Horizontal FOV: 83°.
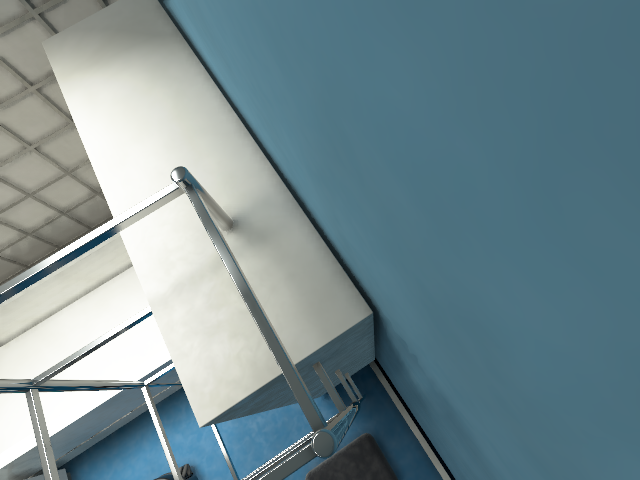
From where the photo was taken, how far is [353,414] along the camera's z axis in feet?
2.36

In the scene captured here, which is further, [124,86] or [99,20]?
[99,20]

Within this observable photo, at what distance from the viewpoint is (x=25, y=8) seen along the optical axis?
3.864 feet

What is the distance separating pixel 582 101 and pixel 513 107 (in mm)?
21

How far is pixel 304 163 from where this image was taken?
46.6 centimetres

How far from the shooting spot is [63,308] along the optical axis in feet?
7.04

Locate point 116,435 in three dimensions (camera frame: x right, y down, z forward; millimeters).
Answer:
(-1146, 1101, 2032)

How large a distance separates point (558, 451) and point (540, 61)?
248 mm

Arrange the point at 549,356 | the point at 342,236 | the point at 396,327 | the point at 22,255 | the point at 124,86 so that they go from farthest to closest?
the point at 22,255 > the point at 124,86 > the point at 396,327 > the point at 342,236 > the point at 549,356

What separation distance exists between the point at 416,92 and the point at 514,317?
11.7cm

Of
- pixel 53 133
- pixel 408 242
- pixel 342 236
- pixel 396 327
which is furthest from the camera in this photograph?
pixel 53 133

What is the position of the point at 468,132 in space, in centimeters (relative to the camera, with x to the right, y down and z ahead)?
(5.2, -3.8, 12.6)

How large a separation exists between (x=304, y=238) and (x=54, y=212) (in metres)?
1.75

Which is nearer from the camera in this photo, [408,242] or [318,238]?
[408,242]

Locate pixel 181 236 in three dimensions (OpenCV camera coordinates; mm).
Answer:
(-293, -7, 763)

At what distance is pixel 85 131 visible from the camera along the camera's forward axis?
3.005 ft

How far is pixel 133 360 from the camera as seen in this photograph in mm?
1939

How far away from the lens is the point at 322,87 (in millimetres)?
236

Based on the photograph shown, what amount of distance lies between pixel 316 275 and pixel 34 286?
1.87 m

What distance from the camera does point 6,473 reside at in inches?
65.16

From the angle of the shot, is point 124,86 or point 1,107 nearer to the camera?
point 124,86

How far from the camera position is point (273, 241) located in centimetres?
72.8

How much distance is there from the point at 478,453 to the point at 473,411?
21.6cm
